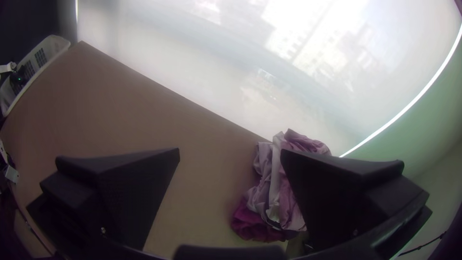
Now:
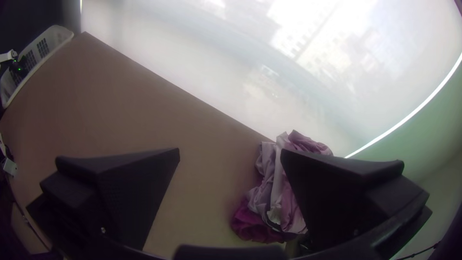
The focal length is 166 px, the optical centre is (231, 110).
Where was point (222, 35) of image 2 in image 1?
[214, 40]
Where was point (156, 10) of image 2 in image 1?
[150, 17]
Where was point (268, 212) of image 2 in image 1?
[267, 211]
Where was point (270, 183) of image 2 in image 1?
[267, 182]
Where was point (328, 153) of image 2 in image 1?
[325, 150]
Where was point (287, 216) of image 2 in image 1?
[285, 213]
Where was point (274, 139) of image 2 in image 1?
[270, 139]
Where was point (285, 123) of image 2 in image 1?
[282, 123]
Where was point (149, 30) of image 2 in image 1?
[144, 37]
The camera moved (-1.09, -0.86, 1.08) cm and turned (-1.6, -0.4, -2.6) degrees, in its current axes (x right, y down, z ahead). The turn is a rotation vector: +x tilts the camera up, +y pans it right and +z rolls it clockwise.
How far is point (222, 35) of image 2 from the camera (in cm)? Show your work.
Same point in image 1: (214, 40)
Lens distortion: too large to triangulate
Depth ≈ 54.3 cm
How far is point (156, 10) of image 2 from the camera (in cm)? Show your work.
Same point in image 1: (150, 17)
Lens distortion: too large to triangulate
Depth ≈ 52.6 cm
